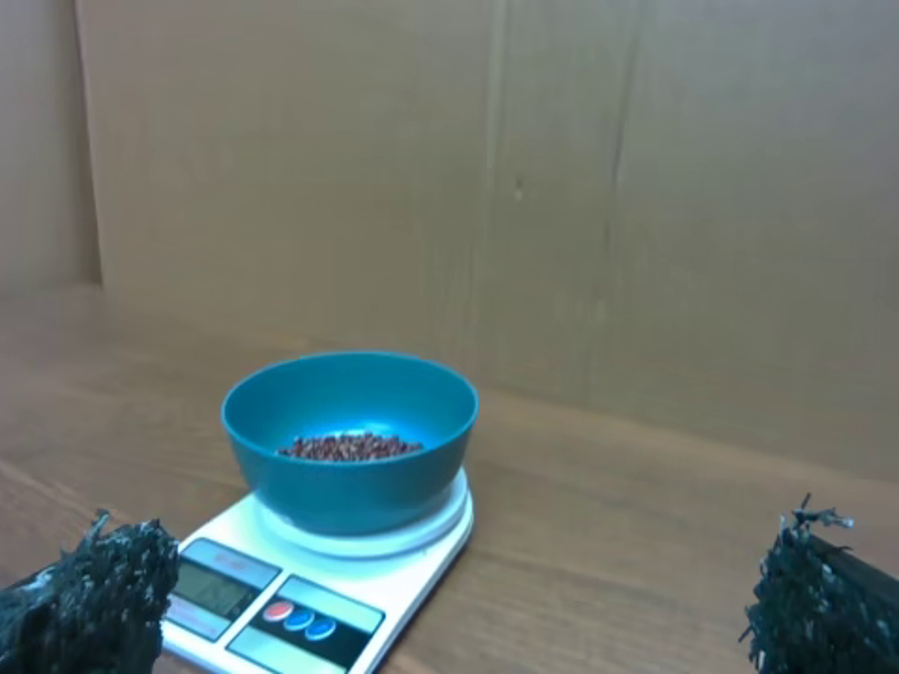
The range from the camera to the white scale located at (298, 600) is 344 mm.
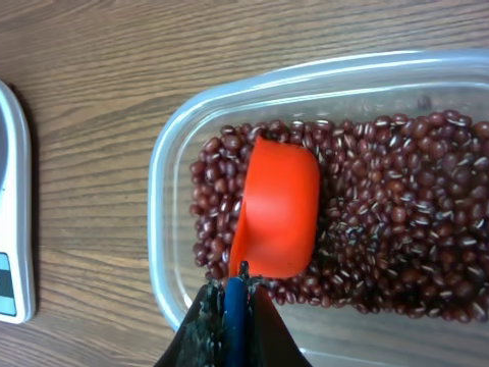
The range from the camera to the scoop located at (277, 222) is 132 mm.
